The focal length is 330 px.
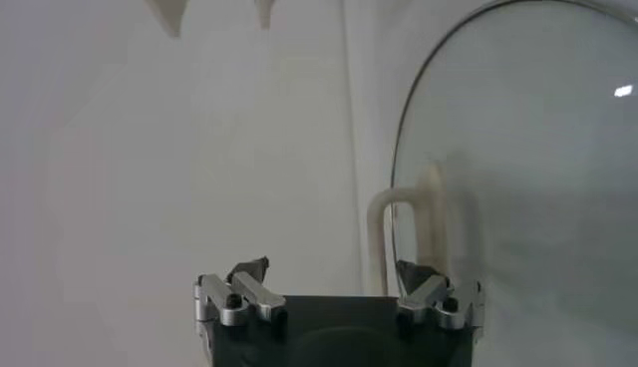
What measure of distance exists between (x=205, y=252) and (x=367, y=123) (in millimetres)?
312

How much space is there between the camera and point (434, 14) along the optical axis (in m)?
0.24

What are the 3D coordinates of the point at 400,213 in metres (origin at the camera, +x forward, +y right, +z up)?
(0.349, 0.085, -0.031)

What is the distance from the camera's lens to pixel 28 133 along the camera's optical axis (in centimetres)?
47.2

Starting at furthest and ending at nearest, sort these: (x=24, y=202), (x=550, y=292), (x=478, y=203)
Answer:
(x=24, y=202)
(x=478, y=203)
(x=550, y=292)

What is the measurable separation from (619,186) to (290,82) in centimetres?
45.4

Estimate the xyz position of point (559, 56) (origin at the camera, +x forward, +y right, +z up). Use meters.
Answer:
(0.142, 0.105, 0.056)

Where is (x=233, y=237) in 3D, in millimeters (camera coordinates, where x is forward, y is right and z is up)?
(511, -135, -82)

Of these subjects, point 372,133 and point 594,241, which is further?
point 372,133

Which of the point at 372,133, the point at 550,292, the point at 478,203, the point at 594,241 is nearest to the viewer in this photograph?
the point at 594,241

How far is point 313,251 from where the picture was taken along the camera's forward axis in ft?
1.73

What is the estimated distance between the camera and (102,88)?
483mm

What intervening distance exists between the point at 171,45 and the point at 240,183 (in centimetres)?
23.3

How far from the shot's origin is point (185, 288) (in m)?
0.50

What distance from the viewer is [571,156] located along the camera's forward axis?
141 millimetres

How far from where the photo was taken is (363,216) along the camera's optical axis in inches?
19.95

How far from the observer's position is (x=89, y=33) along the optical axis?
0.48 metres

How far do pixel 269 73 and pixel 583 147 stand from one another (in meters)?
0.45

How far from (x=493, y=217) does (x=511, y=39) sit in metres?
0.10

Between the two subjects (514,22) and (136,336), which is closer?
(514,22)

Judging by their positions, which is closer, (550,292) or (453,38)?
(550,292)

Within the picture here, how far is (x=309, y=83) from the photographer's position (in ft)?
1.70

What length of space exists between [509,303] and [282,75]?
1.440 feet
